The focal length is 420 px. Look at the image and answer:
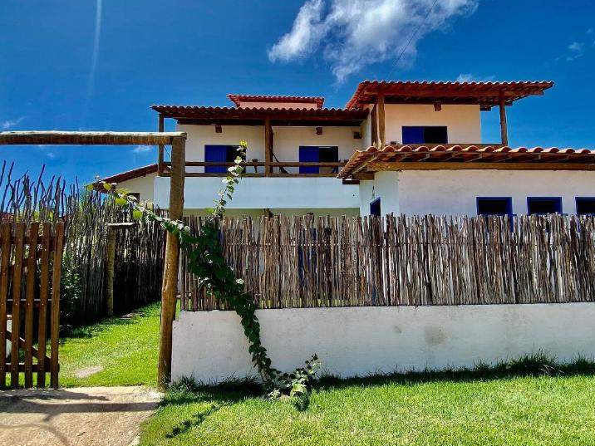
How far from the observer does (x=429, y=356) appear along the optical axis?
16.6ft

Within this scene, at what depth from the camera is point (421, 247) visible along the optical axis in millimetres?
5286

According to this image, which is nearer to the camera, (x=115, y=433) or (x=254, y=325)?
(x=115, y=433)

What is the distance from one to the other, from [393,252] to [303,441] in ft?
8.64

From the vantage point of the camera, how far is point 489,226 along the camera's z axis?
17.6 feet

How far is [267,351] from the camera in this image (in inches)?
196

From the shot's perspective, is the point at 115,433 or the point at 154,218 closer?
the point at 115,433

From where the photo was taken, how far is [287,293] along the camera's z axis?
5.09 m

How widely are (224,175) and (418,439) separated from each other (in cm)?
1361

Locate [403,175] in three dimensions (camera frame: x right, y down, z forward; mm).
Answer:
(1897, -843, 7257)

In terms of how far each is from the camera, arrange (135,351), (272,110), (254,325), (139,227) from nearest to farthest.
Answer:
(254,325) < (135,351) < (139,227) < (272,110)

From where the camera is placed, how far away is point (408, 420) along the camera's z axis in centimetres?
362

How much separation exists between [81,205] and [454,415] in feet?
27.6

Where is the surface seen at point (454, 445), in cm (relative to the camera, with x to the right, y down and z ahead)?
(121, 171, 313)

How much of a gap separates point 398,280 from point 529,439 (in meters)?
2.32

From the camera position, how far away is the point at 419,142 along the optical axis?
14634 millimetres

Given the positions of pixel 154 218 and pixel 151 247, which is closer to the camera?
pixel 154 218

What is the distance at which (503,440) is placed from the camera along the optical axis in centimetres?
317

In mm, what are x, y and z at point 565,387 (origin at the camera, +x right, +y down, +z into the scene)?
(2942, 1804, 4349)

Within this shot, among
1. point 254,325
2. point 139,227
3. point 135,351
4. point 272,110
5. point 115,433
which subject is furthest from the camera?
point 272,110

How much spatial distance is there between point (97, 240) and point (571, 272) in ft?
30.6

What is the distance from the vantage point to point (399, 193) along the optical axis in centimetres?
725

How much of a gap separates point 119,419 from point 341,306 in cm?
255
